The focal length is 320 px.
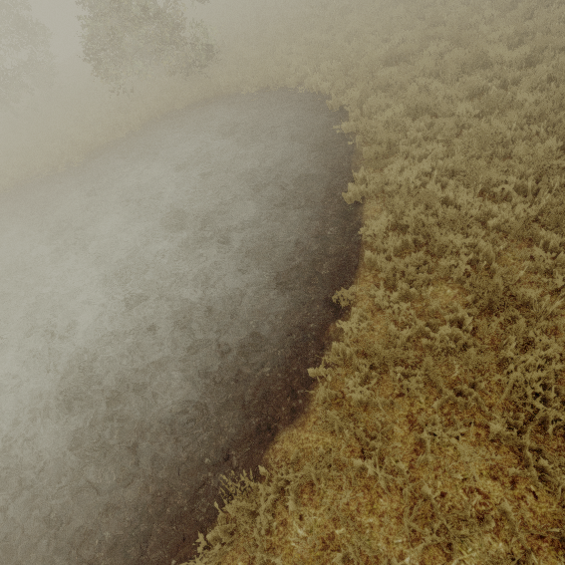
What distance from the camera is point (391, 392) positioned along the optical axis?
4.71 m

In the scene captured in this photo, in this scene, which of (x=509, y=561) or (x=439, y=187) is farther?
(x=439, y=187)

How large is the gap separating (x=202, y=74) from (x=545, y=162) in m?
14.6

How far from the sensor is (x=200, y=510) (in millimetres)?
4470

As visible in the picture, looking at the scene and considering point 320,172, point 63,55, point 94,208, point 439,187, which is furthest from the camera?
point 63,55

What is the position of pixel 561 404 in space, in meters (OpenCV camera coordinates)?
(3.57, 1.56, 4.02)

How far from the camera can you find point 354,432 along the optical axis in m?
4.45

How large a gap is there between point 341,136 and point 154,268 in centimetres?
657

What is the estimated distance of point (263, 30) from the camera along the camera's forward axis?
18353mm

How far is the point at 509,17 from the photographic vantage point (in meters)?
10.2

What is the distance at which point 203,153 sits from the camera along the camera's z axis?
38.3ft

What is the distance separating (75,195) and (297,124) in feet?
29.9

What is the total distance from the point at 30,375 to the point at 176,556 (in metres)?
5.65

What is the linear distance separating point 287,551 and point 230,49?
70.0 feet

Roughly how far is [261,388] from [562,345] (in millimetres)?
4359

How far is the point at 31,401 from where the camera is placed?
6833mm

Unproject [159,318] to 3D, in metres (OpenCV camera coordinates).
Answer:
(-2.77, 0.82, 7.20)

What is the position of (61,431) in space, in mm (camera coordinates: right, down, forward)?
(-4277, 2897, 6090)

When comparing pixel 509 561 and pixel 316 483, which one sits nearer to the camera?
pixel 509 561

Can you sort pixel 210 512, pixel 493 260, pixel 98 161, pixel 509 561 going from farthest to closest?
pixel 98 161 > pixel 493 260 > pixel 210 512 > pixel 509 561

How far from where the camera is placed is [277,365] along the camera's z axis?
18.2 ft

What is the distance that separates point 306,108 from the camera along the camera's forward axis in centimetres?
1142

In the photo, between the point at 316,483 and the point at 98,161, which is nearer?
the point at 316,483
